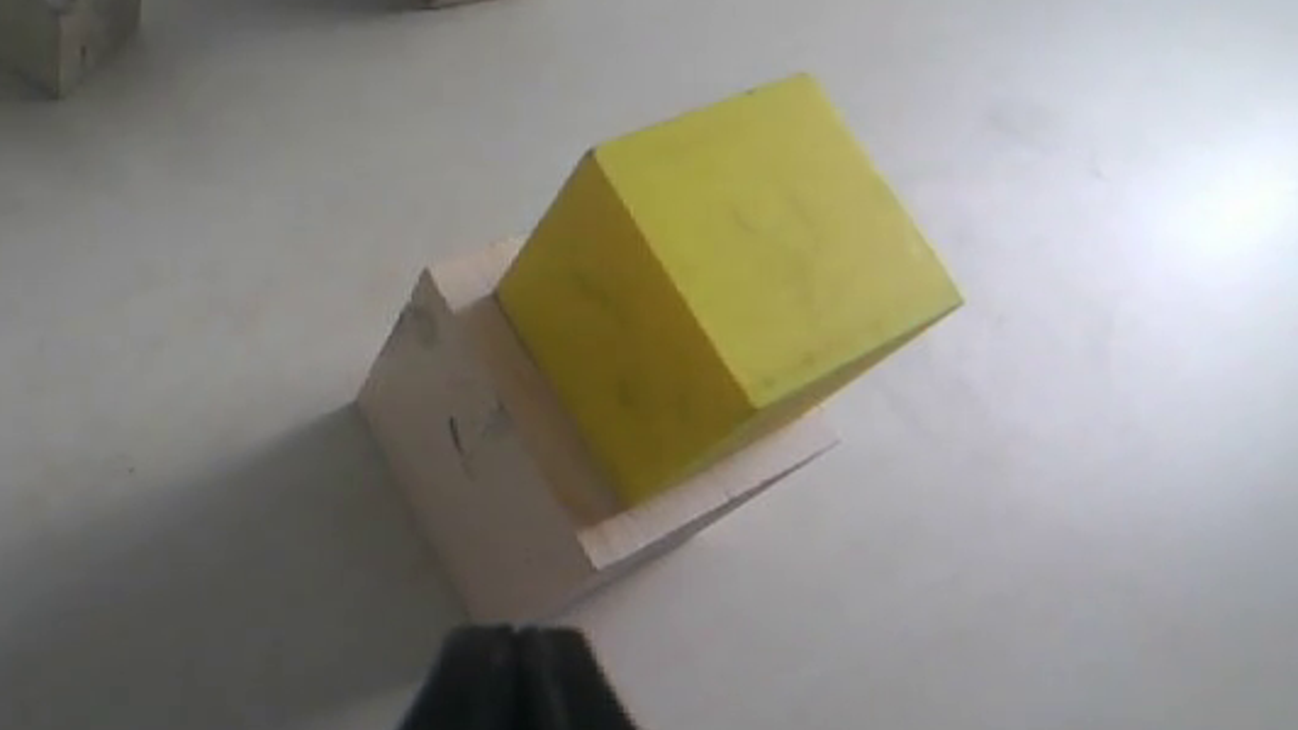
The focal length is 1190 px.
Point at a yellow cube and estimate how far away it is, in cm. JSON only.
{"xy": [722, 264], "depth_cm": 22.9}
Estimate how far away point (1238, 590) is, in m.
0.43
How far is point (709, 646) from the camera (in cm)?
35.1
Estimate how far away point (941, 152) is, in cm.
47.1
